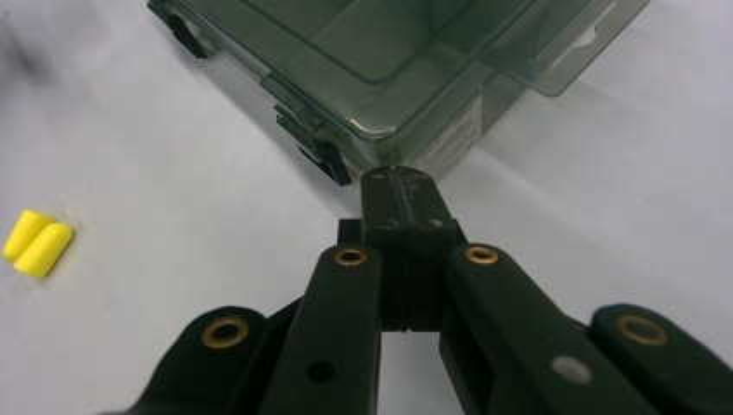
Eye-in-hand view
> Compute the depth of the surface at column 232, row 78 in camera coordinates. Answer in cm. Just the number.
18.8
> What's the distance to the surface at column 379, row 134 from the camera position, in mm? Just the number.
96
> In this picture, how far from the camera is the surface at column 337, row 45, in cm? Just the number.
11.3
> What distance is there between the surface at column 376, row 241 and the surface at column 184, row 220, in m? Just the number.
0.114
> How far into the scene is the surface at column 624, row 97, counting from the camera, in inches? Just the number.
5.1
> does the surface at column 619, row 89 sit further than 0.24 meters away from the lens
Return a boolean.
false
